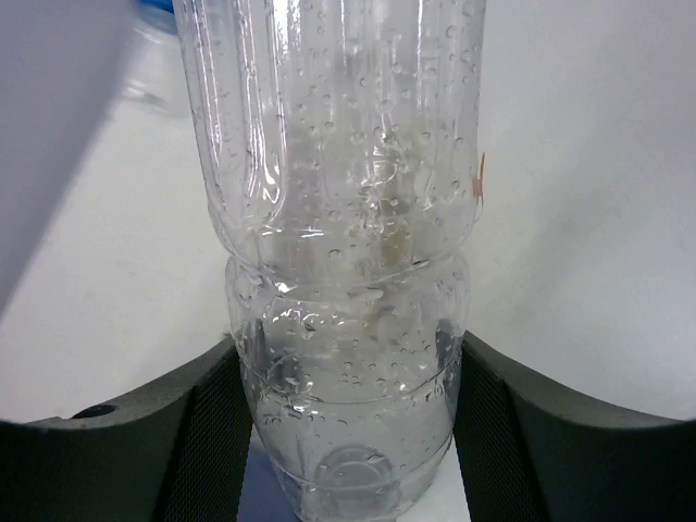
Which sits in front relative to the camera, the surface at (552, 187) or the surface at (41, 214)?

the surface at (552, 187)

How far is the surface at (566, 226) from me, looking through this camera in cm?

27.1 cm

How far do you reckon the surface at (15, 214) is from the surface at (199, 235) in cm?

38.7 cm

